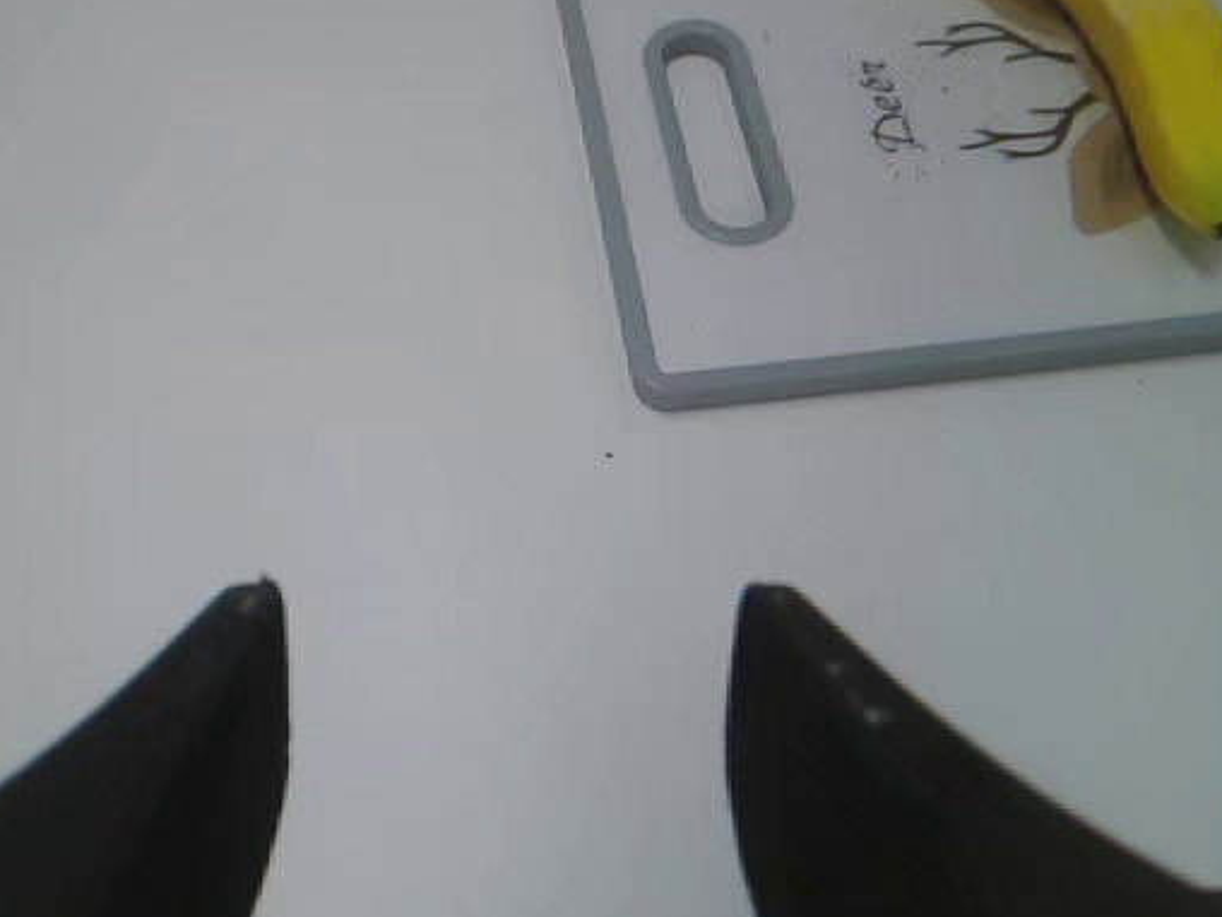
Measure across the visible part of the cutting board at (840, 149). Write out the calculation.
True size: about 19.3 cm
Opposite edges: (593, 177), (1119, 119)
Apparent size = sqrt((1119 - 593)^2 + (177 - 119)^2) = 529 px
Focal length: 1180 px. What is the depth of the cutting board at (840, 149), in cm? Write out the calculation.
Depth = focal length * true size / apparent size = 1180 * 19.3 / 529 = 43.1 cm
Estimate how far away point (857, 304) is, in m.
0.400
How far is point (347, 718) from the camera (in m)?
0.339
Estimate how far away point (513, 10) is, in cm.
49.7
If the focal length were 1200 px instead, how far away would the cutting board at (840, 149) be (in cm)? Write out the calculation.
Depth = focal length * true size / apparent size = 1200 * 19.3 / 529 = 43.8 cm
